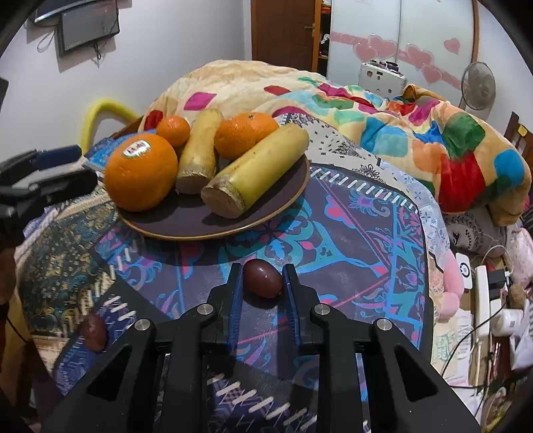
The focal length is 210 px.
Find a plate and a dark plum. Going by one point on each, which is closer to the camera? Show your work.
Plate: pixel (213, 230), depth ≈ 13.5 cm
Dark plum: pixel (262, 278), depth ≈ 11.3 cm
Compare the depths: 11.3 < 13.5
Closer to the camera: dark plum
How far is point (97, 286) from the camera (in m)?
0.119
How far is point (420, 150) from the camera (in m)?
0.341
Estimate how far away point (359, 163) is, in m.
0.206
